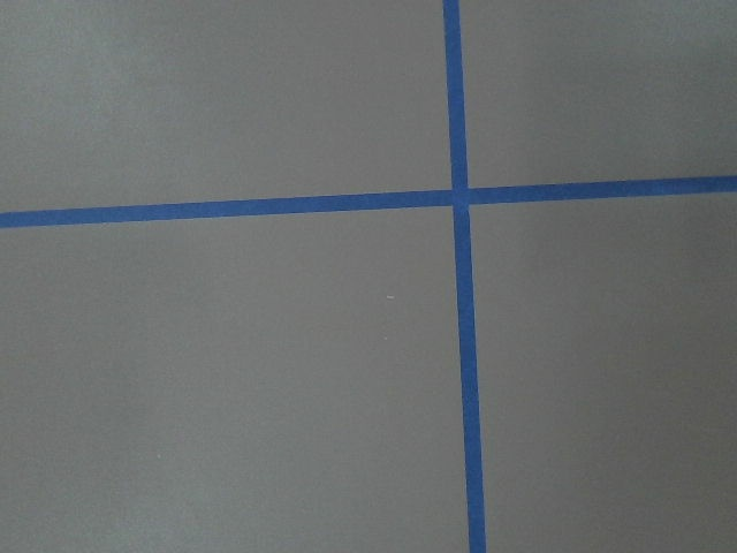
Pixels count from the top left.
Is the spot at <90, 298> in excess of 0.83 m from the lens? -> no
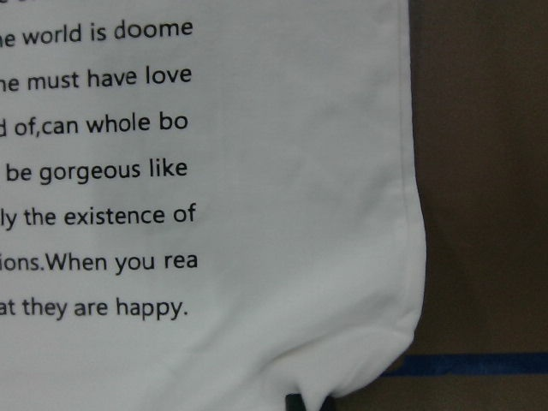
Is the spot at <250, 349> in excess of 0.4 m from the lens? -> no
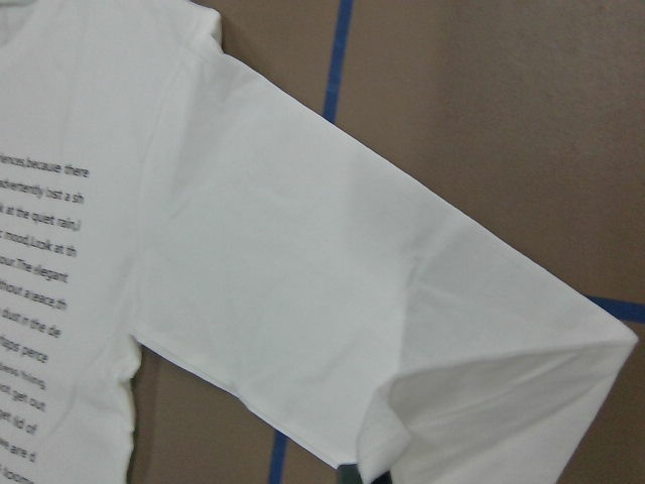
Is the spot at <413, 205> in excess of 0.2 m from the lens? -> yes
